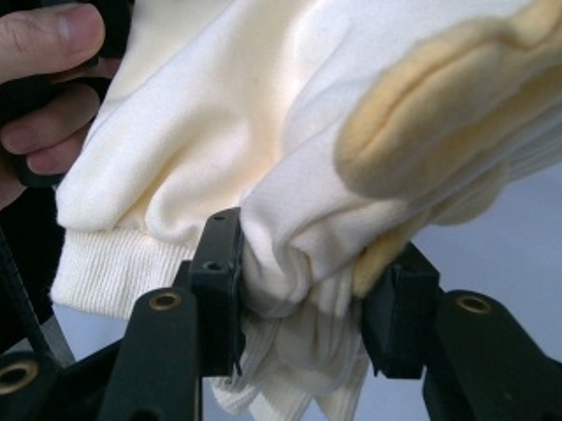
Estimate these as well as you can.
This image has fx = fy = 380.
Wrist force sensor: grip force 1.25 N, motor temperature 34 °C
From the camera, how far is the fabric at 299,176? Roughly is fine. approximately 8 cm
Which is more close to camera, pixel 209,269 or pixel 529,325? pixel 209,269
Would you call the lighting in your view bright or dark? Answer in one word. Bright
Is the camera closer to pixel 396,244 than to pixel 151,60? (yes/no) yes
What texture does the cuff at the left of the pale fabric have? Ribbed knit
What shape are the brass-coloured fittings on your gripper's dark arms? Round rings
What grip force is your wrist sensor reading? 1.25 N
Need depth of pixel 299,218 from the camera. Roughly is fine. approximately 7 cm
